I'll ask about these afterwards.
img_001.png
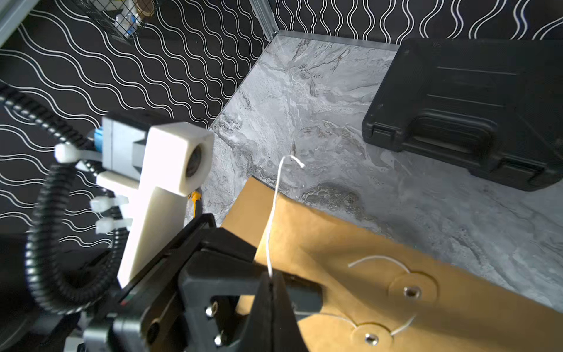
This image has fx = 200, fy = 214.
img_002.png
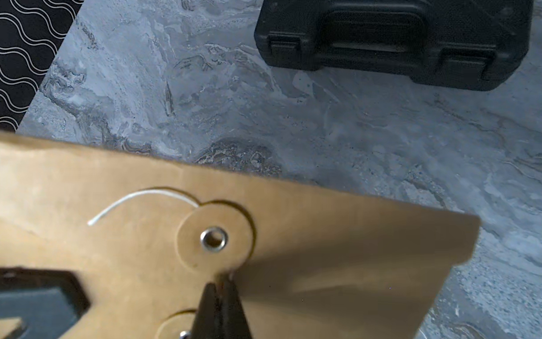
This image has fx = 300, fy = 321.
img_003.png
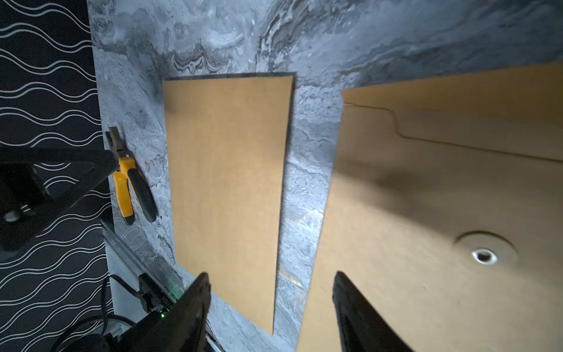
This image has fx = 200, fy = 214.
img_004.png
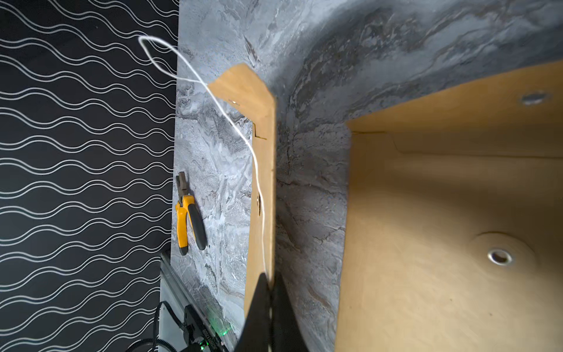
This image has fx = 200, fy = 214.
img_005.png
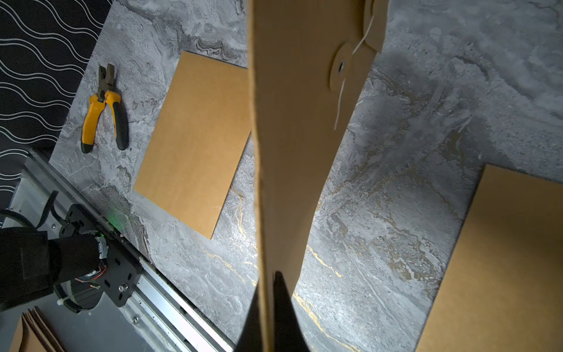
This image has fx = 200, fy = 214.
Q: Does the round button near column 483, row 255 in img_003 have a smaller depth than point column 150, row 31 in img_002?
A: Yes.
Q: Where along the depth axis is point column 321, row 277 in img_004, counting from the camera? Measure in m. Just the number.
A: 0.19
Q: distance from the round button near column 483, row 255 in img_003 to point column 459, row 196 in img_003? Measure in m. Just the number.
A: 0.03
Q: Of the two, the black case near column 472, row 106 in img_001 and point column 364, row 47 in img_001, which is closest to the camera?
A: black case near column 472, row 106 in img_001
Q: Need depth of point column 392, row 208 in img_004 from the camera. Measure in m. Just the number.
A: 0.14
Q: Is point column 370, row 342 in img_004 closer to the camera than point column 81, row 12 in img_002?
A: Yes.
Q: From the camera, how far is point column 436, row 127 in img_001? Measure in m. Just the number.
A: 0.31
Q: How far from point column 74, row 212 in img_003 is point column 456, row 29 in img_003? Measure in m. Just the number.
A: 0.65
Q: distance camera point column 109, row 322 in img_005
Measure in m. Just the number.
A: 0.33
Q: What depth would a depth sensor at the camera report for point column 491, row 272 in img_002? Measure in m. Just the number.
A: 0.29
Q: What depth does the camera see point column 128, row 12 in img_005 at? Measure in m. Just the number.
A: 0.39
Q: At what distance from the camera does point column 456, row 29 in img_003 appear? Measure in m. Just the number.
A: 0.10
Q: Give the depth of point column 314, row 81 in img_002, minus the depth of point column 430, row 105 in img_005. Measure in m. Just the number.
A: 0.14
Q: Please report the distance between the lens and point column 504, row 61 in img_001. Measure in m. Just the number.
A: 0.29
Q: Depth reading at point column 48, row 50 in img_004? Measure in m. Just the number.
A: 0.37
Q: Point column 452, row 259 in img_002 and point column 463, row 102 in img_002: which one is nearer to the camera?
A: point column 452, row 259 in img_002
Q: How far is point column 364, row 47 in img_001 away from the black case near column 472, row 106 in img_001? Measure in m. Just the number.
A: 0.29
